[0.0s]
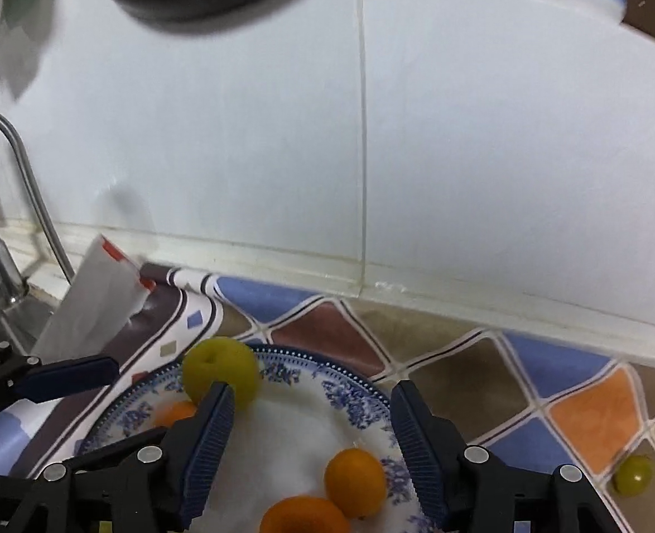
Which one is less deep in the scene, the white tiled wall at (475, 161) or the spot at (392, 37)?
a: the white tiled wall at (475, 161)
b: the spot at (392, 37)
b

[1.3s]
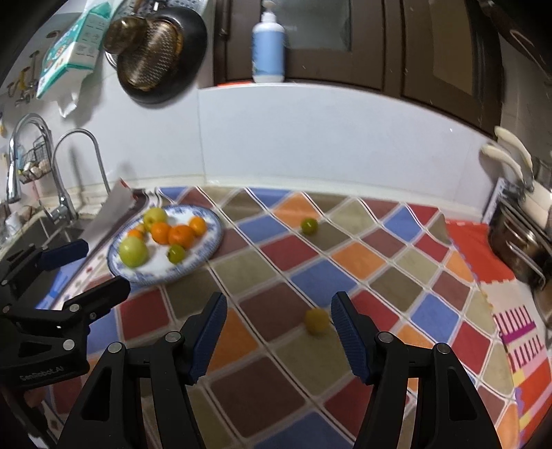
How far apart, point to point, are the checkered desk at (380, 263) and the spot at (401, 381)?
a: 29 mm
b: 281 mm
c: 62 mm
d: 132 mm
b

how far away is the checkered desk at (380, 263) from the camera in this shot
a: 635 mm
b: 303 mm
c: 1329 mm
b

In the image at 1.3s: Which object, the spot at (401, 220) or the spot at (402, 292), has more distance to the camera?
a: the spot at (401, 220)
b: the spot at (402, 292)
a

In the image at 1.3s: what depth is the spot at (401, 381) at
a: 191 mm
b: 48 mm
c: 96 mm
b

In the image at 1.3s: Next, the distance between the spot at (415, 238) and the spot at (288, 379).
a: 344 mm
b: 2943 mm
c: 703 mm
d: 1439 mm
a

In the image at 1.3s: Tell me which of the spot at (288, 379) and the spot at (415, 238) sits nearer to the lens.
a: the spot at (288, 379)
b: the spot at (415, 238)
a

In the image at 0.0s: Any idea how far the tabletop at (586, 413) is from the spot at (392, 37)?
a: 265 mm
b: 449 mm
a

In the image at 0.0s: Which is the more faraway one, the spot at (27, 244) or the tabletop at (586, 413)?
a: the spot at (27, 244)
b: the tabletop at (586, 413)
a

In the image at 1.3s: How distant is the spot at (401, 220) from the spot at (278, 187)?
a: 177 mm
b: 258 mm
b

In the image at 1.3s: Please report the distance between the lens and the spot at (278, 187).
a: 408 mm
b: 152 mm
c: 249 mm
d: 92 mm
a

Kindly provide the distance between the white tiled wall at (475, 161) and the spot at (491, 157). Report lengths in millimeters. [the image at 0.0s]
10 mm

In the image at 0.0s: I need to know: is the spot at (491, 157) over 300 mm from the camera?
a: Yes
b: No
b

